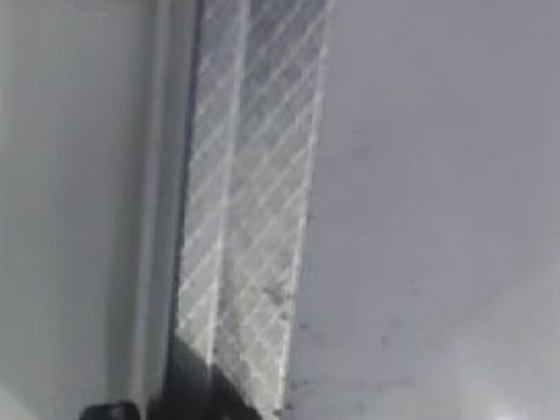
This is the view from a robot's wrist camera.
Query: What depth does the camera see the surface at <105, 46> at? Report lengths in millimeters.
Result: Looks like 129 mm.
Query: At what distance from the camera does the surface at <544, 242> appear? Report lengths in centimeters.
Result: I'd say 16.1 cm.
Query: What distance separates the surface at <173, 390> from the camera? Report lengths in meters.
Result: Estimated at 0.135 m.
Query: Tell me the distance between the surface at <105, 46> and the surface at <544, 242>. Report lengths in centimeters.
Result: Straight line: 7.5 cm.
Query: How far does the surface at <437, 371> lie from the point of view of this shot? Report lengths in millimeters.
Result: 161 mm from the camera.
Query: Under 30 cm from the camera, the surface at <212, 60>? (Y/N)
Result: Y
